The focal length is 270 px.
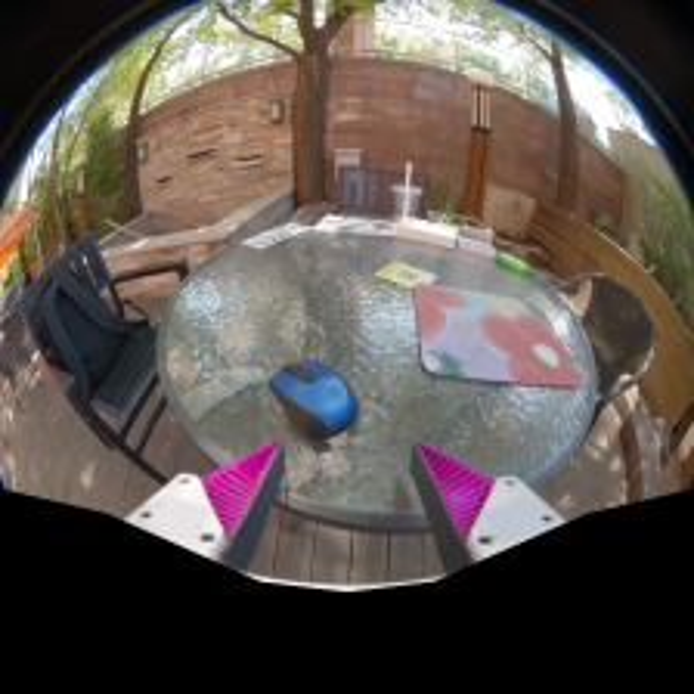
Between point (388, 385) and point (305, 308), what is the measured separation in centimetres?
17.2

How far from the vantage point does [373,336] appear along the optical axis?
0.332m

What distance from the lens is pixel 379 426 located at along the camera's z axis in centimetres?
23.6

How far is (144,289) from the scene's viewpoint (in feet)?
5.979

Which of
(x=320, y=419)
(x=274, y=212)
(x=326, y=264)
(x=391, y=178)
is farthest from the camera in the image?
(x=274, y=212)

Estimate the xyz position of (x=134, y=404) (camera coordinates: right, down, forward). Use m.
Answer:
(-0.598, 0.164, 0.569)

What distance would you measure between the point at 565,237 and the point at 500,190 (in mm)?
1058

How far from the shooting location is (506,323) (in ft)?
1.198

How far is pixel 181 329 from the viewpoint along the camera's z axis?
0.333 meters

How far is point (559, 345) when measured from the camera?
33.1cm

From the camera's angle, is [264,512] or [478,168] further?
[478,168]

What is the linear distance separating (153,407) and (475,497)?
137.1 centimetres

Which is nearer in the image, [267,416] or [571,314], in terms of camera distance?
[267,416]

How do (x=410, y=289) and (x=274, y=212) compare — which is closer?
(x=410, y=289)

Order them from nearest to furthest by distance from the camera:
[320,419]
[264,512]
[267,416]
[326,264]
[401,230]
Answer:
[264,512]
[320,419]
[267,416]
[326,264]
[401,230]

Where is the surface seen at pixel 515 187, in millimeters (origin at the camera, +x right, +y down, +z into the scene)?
(2320, -2187, 2683)

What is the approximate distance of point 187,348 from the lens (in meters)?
0.304

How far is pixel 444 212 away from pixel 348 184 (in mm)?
991

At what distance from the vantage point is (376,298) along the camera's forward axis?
1.309 feet

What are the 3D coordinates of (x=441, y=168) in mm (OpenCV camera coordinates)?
(1192, -2249, 2741)

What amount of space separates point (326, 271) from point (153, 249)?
1.909 m

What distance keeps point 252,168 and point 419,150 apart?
209.3cm

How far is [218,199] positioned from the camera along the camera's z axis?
9.658 ft
